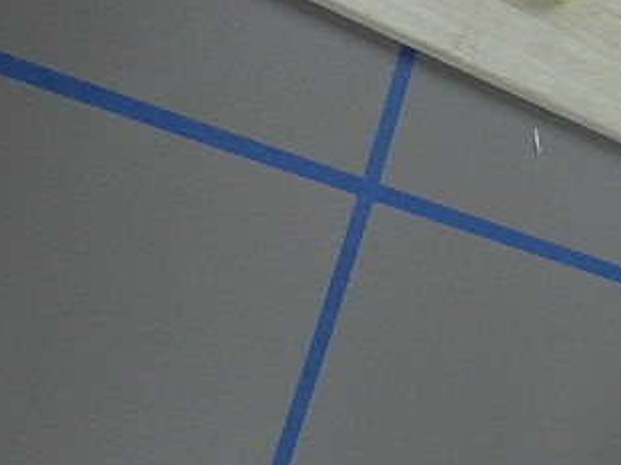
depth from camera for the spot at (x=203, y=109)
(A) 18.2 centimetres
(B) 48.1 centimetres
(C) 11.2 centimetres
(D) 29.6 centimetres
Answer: B
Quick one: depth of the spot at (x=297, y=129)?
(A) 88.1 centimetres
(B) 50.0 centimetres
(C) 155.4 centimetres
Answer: B
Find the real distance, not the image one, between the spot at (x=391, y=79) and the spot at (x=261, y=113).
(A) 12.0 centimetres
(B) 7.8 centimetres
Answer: B
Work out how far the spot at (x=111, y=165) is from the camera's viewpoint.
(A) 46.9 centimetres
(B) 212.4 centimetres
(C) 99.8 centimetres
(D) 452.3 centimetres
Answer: A
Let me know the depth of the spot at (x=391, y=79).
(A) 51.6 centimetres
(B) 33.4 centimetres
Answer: A
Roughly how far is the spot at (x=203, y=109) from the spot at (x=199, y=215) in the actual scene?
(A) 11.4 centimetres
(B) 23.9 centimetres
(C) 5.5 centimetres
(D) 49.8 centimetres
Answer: C
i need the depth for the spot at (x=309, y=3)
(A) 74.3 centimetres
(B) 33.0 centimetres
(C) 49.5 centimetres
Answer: C
